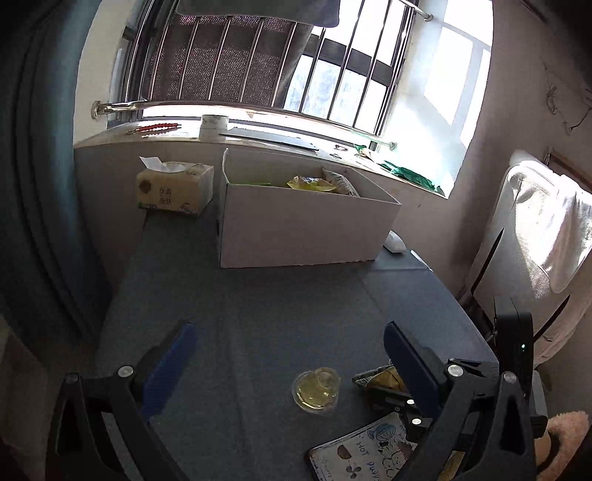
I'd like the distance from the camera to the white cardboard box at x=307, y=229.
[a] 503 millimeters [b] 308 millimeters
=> b
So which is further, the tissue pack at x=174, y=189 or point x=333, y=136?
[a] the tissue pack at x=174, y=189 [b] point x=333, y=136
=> b
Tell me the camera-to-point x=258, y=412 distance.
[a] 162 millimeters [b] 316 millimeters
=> a
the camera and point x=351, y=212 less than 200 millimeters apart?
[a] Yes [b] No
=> b
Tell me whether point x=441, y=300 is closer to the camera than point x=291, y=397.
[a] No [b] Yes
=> a
